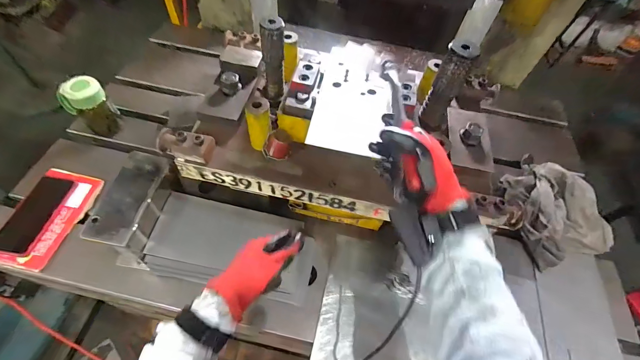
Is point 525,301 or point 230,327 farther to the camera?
point 525,301

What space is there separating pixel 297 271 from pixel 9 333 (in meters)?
1.133

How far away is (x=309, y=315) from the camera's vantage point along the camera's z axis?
0.550 metres

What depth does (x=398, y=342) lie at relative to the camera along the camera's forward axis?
53.1 cm

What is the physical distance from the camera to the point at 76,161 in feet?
2.410

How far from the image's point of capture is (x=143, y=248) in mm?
517

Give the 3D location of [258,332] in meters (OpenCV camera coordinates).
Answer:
(-0.108, 0.269, 0.546)

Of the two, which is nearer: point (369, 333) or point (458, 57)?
point (458, 57)

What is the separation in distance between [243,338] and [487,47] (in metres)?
0.952

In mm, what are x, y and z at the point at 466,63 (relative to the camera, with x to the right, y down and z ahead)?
(220, -175, 464)

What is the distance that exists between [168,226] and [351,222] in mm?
347

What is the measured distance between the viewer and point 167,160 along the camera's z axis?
1.783 feet

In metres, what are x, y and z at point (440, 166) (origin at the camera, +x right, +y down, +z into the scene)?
(0.140, -0.015, 0.357)

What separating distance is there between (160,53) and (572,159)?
1.231 meters

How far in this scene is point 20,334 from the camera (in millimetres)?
1054

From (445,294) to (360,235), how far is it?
0.304 metres

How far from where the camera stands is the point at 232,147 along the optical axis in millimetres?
570

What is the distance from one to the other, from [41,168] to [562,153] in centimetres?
129.6

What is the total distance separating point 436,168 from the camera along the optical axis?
356 millimetres

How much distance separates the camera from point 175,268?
58.3cm

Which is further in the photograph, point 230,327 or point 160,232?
point 160,232

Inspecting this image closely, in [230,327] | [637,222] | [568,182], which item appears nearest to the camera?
[230,327]

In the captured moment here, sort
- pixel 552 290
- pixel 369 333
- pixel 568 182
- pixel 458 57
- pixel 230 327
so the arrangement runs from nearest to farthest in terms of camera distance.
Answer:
pixel 230 327 → pixel 458 57 → pixel 369 333 → pixel 552 290 → pixel 568 182
